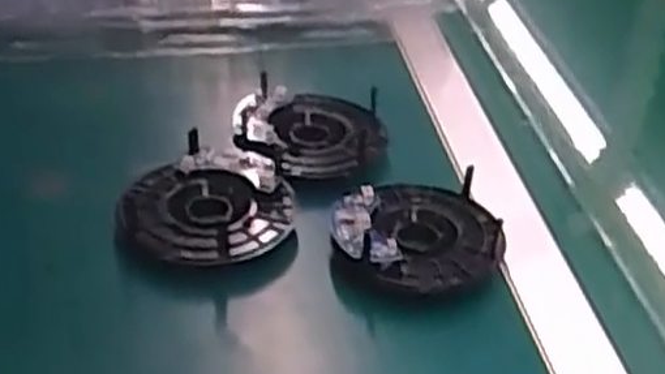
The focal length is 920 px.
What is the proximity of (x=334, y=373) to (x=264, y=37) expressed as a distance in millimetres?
362

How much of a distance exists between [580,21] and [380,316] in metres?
0.874

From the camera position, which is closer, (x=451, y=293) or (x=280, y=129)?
(x=451, y=293)

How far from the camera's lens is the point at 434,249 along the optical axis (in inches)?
20.96

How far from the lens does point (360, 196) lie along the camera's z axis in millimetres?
547

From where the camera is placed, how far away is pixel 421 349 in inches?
18.76

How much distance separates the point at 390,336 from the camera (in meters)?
0.488

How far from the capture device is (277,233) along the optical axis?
539mm

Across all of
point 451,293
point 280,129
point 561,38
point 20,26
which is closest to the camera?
point 451,293

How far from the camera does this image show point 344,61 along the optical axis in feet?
2.570

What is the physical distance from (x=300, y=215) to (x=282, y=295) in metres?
0.069

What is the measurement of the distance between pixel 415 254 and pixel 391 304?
3.8cm

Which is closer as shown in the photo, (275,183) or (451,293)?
(451,293)

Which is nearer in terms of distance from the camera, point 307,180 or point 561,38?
point 307,180

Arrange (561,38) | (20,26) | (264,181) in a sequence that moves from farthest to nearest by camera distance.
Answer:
(561,38) > (20,26) > (264,181)

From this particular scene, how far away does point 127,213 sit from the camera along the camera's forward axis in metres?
0.535

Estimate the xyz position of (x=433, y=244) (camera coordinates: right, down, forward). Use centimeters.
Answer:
(5.9, 3.4, 53.6)

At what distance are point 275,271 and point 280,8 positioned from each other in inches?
11.61

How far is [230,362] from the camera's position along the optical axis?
0.470 meters

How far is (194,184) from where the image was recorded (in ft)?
1.880

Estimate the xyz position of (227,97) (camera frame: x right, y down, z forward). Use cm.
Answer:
(-8.0, -6.9, 72.8)

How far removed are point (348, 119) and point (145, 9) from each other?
20.2 cm

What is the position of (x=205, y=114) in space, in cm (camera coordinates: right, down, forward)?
(-9.8, -5.6, 73.5)
